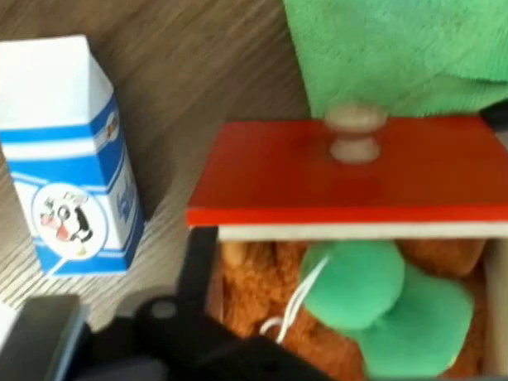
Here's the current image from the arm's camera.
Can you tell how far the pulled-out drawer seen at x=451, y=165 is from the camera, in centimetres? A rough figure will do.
22
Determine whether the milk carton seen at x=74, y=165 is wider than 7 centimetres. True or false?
false
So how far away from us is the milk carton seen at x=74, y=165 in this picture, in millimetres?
249
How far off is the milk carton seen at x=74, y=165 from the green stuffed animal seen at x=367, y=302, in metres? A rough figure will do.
0.13
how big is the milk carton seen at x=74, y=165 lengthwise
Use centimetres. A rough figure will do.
10
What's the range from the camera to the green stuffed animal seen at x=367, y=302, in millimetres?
211
